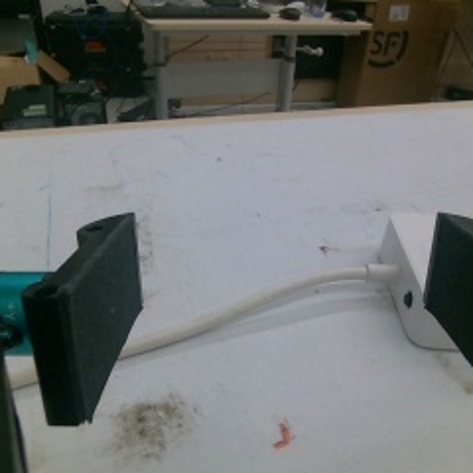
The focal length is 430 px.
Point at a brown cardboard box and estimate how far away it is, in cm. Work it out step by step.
Pixel: (393, 58)
Endpoints: (345, 53), (442, 53)
Span in pixels = 442 - 345 = 97 px
Physical span: about 60.9 cm
Depth = focal length * physical span / span in pixels = 430 * 60.9 / 97 = 270.0 cm
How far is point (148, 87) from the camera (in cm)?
268.6
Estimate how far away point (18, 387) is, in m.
0.19
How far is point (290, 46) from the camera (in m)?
1.91
